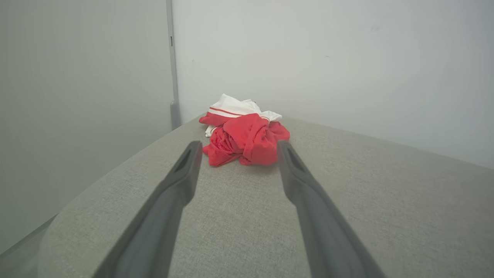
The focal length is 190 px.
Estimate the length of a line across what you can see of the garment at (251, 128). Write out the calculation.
Real size ≈ 16.7 cm
Edges: (206, 130), (285, 128)
Size in pixels = √((285 - 206)² + (130 - 128)²) = 79 px
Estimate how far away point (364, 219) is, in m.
0.237
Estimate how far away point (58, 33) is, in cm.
43.7
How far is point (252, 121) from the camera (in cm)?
28.9
